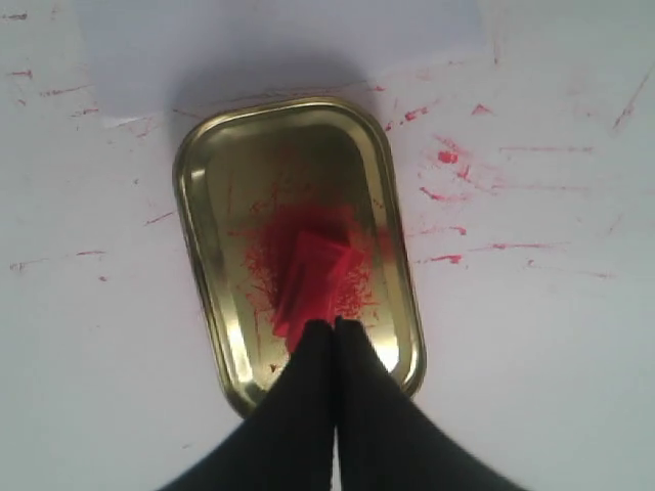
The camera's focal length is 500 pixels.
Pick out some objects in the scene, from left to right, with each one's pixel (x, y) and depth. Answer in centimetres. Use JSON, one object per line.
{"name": "white paper sheet", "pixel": [145, 56], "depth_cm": 20.1}
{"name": "gold metal tray", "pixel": [231, 171], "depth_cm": 20.5}
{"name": "red cloth", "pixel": [317, 269], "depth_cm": 19.4}

